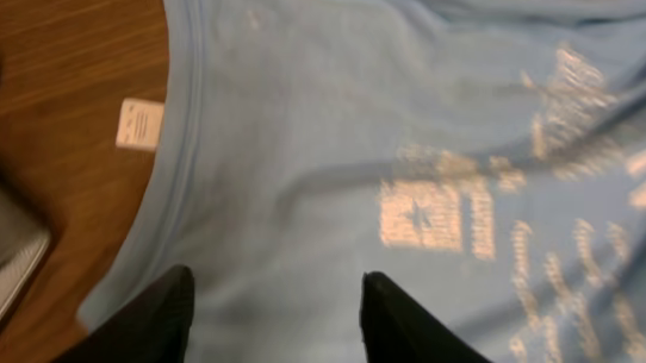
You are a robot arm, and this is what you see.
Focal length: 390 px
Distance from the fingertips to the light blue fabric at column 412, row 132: one hundred sixty-seven millimetres.
